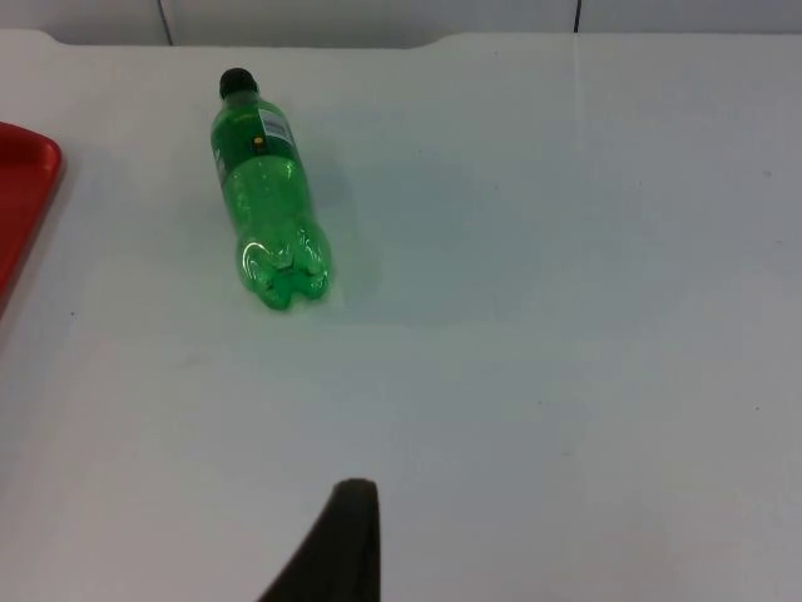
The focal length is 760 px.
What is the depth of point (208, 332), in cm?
50.7
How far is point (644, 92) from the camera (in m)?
0.659
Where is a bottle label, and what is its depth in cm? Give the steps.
Pixel: (255, 132)
Endpoints: (214, 151), (289, 129)
Apparent span = √((289 − 214)² + (151 − 129)²) = 78 px
Real span ≈ 5.5 cm
Depth = focal length × real span / apparent span = 760 × 5.5 / 78 = 53.6 cm
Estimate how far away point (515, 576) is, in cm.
39.5
